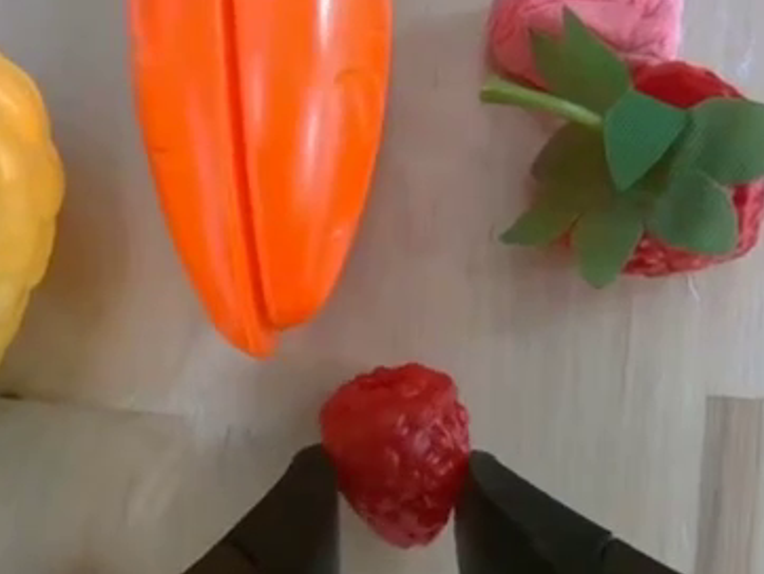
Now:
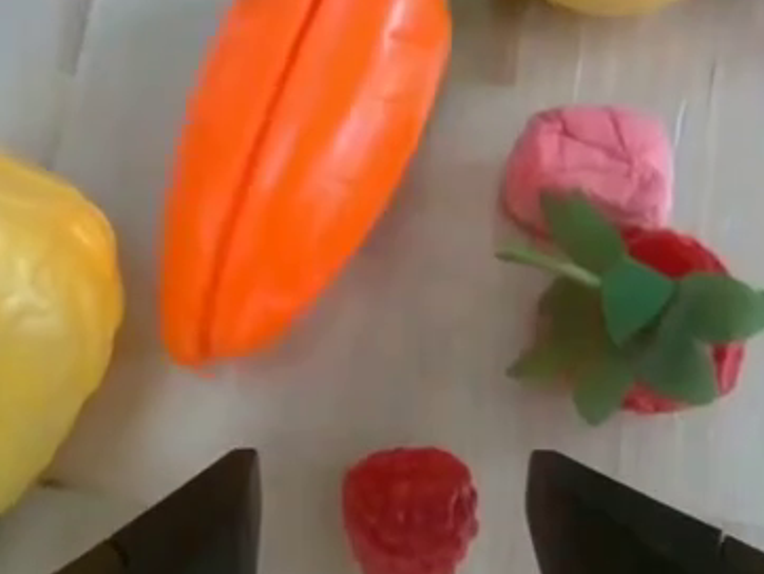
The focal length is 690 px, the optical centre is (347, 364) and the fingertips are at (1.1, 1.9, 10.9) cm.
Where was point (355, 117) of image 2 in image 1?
out of view
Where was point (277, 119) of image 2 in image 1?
out of view
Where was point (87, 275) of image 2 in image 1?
[5, 134]
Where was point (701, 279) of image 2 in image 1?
[717, 106]
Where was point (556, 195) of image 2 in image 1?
[547, 27]
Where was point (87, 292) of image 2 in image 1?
[7, 153]
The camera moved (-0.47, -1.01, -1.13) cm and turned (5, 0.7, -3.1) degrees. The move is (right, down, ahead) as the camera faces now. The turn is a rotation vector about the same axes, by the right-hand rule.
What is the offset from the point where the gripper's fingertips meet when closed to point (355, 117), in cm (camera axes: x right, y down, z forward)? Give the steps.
In image 1: out of view, so can't triangulate
Estimated depth ≈ 10.0 cm
Right of the camera = (x − centre x) × depth / focal length = (355 − 347) × 10.0 / 690 = 0.1 cm
Down from the camera = (y − centre y) × depth / focal length = (117 − 364) × 10.0 / 690 = -3.6 cm
Offset = (right, down, depth) − fingertips = (0.1, -3.6, 10.0) − (1.1, 1.9, 10.9) = (-1.0, -5.5, -0.9) cm
Between the fingers? no
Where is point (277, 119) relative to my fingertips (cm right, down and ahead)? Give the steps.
In image 1: out of view, so can't triangulate
Estimated depth ≈ 9.7 cm
Right of the camera = (x − centre x) × depth / focal length = (277 − 347) × 9.7 / 690 = -1.0 cm
Down from the camera = (y − centre y) × depth / focal length = (119 − 364) × 9.7 / 690 = -3.4 cm
Offset = (right, down, depth) − fingertips = (-1.0, -3.4, 9.7) − (1.1, 1.9, 10.9) = (-2.1, -5.3, -1.2) cm
Between the fingers? no
